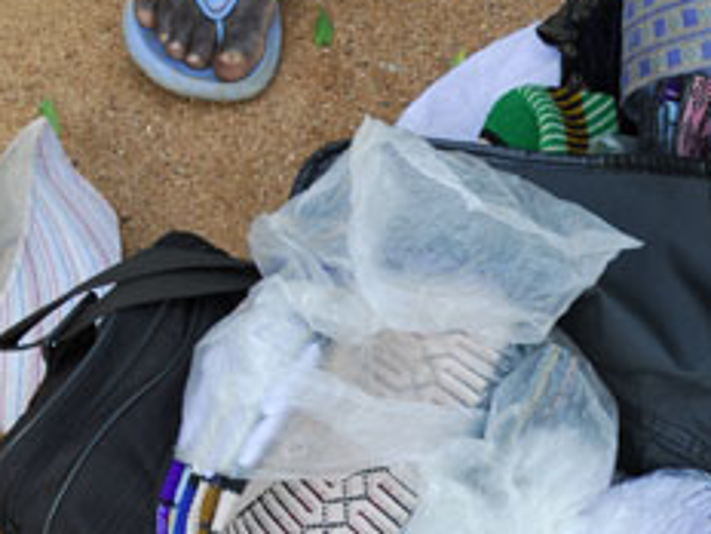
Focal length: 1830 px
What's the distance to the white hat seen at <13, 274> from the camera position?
133.9 cm
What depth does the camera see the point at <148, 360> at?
114.3 cm
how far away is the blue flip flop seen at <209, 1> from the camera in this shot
150.8 cm
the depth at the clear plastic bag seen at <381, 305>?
107.5 cm
